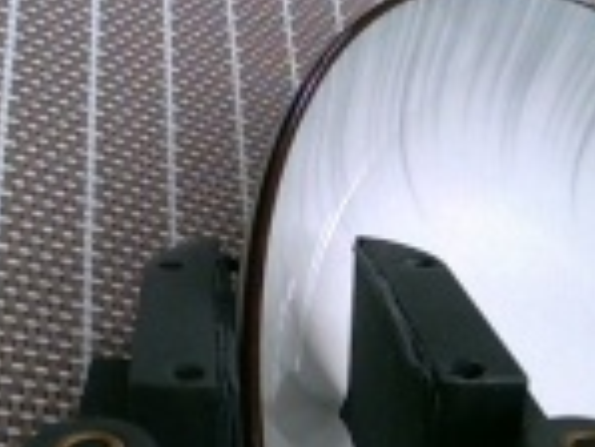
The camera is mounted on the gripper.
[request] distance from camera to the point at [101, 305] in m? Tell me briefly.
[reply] In camera coordinates, the point at [101, 305] has a depth of 0.109 m.
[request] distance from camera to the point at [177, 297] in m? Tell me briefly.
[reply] In camera coordinates, the point at [177, 297] has a depth of 0.084 m.
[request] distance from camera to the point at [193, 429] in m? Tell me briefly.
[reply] In camera coordinates, the point at [193, 429] has a depth of 0.069 m.
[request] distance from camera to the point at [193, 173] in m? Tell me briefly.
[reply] In camera coordinates, the point at [193, 173] has a depth of 0.130 m.
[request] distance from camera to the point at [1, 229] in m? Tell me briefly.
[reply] In camera coordinates, the point at [1, 229] has a depth of 0.106 m.
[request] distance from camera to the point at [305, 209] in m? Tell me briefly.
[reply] In camera coordinates, the point at [305, 209] has a depth of 0.104 m.
